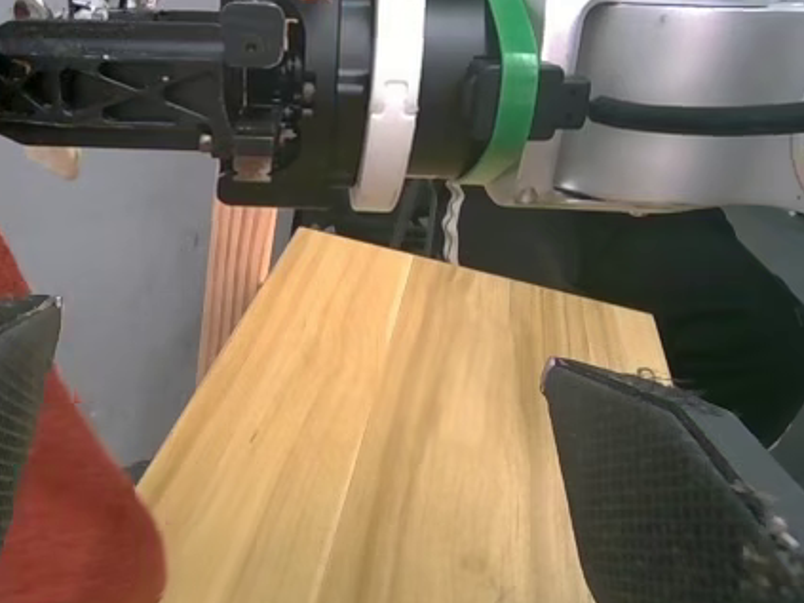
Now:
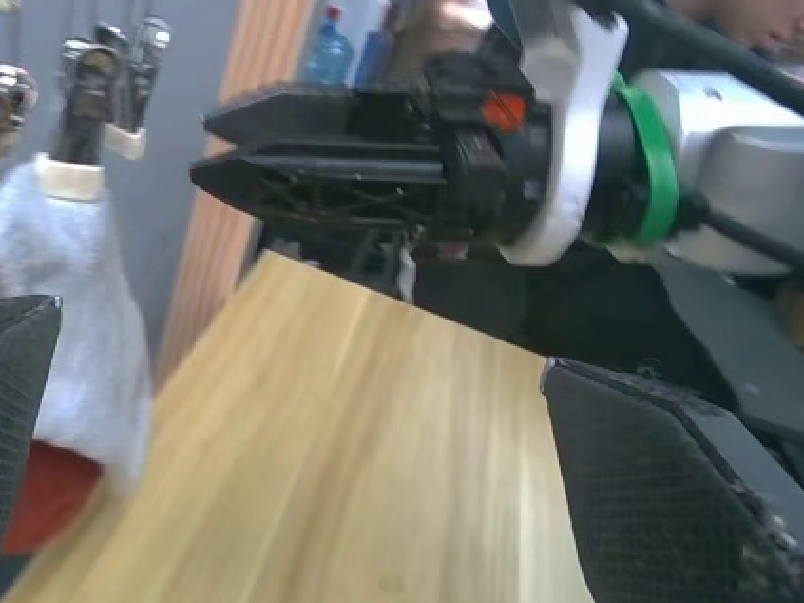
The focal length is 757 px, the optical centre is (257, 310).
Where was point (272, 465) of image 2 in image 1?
[330, 446]
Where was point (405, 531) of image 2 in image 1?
[482, 502]
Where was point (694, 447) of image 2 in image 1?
on the gripper
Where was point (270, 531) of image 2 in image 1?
[335, 517]
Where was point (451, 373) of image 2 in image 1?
[511, 331]
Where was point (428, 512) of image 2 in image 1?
[504, 479]
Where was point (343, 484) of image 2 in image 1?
[408, 458]
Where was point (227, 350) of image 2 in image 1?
[268, 333]
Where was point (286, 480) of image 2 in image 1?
[346, 461]
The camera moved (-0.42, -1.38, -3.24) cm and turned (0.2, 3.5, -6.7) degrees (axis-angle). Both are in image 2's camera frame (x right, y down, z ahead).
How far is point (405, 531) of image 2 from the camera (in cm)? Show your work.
Same point in image 1: (482, 502)
Lens distortion: small
Without the rotation = (482, 502) rotated by (-0.2, -3.5, 6.7) degrees = (409, 524)
Parallax in y = 524 - 531 = -7 px, too small to triangulate
Estimated depth ≈ 47.8 cm
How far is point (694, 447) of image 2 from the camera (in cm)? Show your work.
Same point in image 1: it moves with the camera, so can't triangulate
Estimated depth ≈ 7.5 cm
